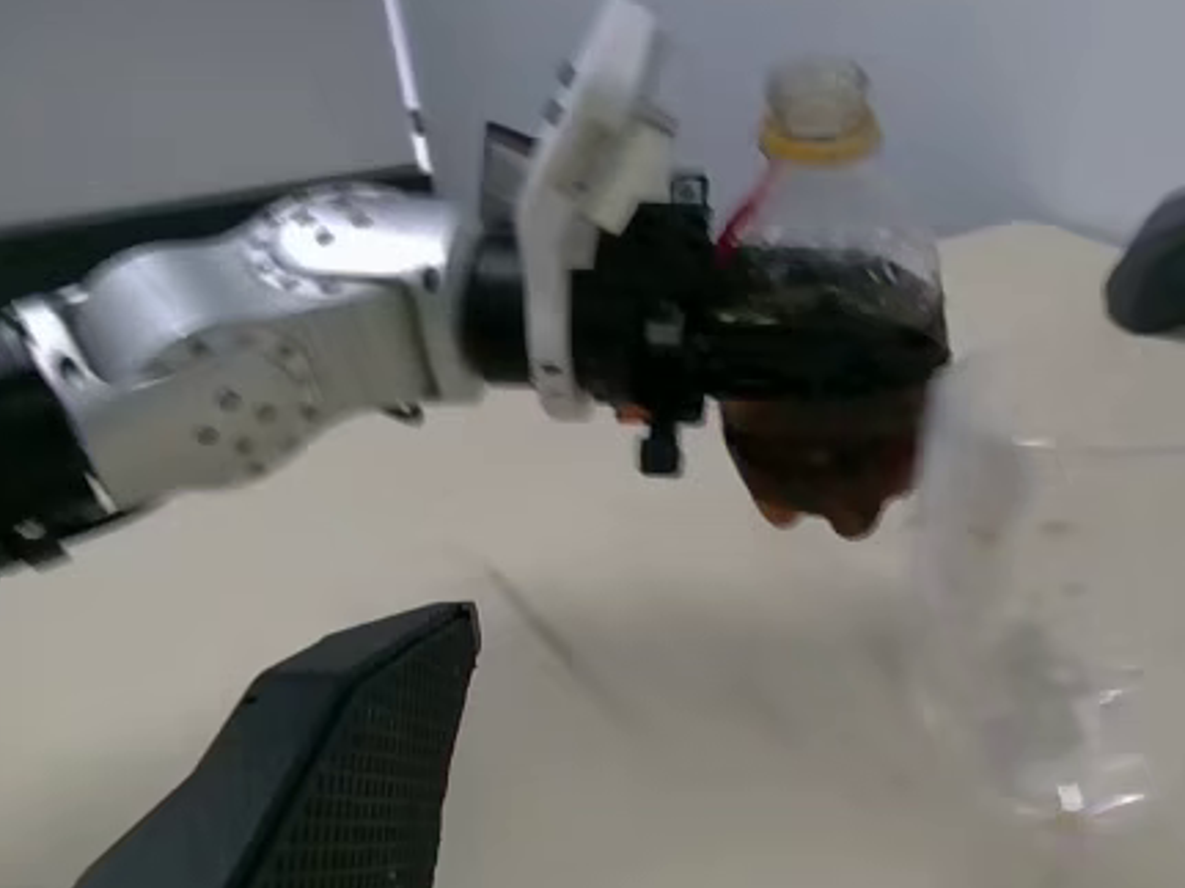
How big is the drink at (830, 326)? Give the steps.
Actual size ≈ 12.7 cm
Endpoints: (809, 512), (861, 70)
Size in pixels = √((861 − 809)² + (512 − 70)²) = 445 px
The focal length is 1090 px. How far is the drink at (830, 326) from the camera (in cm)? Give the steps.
Distance from the camera = focal length × actual size / size in pixels = 1090 × 12.7 / 445 = 31.1 cm
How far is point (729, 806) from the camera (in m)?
0.354
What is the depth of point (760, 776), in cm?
36.5
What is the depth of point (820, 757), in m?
0.370
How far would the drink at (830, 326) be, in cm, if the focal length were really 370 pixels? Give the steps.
Distance from the camera = focal length × actual size / size in pixels = 370 × 12.7 / 445 = 10.6 cm
